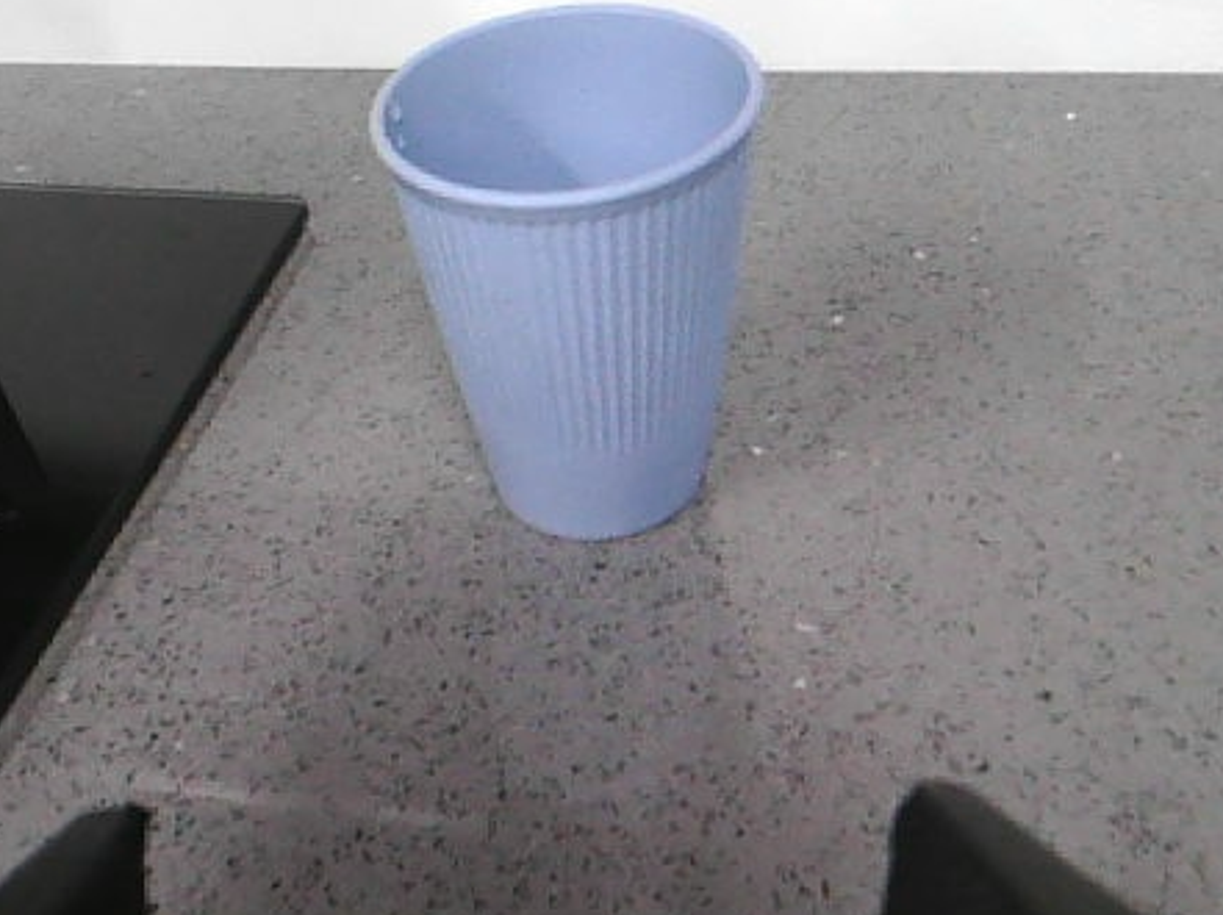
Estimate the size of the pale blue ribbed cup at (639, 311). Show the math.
True size ~ 12.0 cm
Edges: (533, 11), (700, 484)
Apparent size = sqrt((700 - 533)**2 + (484 - 11)**2) = 502 px
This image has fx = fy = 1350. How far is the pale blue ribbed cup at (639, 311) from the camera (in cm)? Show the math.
Depth = focal length * true size / apparent size = 1350 * 12.0 / 502 = 32.3 cm
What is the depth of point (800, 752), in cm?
29.3
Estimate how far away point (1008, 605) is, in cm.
31.5
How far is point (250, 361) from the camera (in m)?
0.416
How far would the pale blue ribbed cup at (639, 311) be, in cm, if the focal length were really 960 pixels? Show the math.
Depth = focal length * true size / apparent size = 960 * 12.0 / 502 = 22.9 cm
